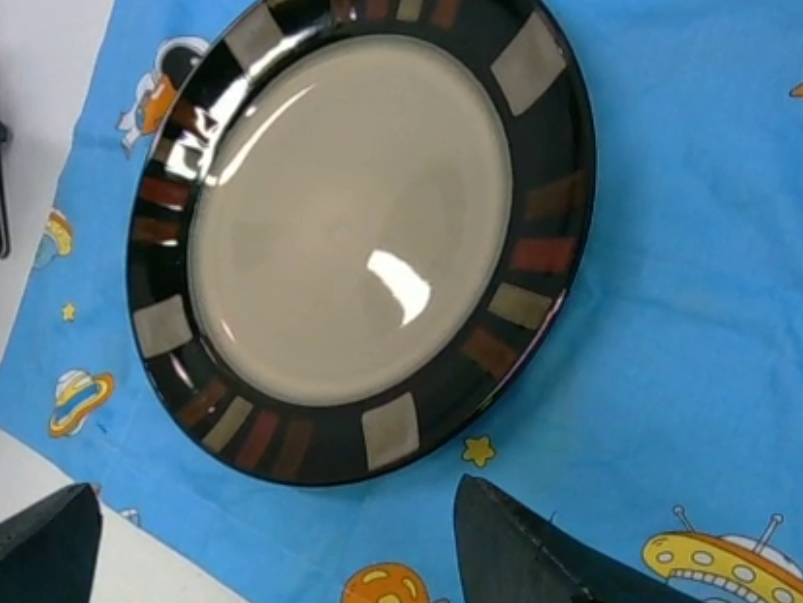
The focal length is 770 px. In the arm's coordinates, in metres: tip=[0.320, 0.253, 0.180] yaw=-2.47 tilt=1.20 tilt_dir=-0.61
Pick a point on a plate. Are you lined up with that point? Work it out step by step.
Plate: at (361, 218)
Going straight down, the gripper lands at: (551, 528)
Offset right in the image: about -0.062 m
Offset up in the image: about 0.130 m
Image right, in the arm's axes = (cos(yaw), sin(yaw)) = (cos(-2.47), sin(-2.47)) = (-0.783, -0.622)
Image up, in the arm's axes = (-sin(yaw), cos(yaw)) = (0.622, -0.783)
Move = offset right * image right + offset up * image up = -0.062 * (-0.783, -0.622) + 0.130 * (0.622, -0.783) = (0.129, -0.063) m
Target = tip + move = (0.320, 0.253) + (0.129, -0.063) = (0.449, 0.190) m
Distance to move = sqrt(0.129^2 + (-0.063)^2) = 0.144 m
Lined up (within 0.02 m)? 0.144 >= 0.02, so no
